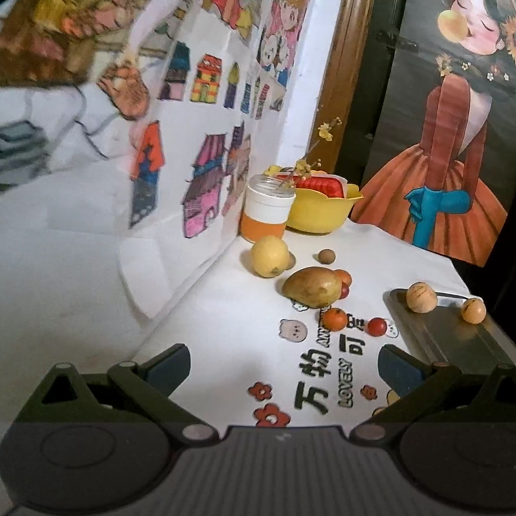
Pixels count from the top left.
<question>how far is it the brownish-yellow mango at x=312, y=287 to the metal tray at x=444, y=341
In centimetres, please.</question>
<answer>21.0cm</answer>
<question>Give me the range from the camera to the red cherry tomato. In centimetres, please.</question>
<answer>35.0cm</answer>
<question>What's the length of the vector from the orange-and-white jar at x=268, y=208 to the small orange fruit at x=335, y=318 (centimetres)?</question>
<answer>22.4cm</answer>
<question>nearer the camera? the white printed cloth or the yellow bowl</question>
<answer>the white printed cloth</answer>
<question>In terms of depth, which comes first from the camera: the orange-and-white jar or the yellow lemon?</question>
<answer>the yellow lemon</answer>
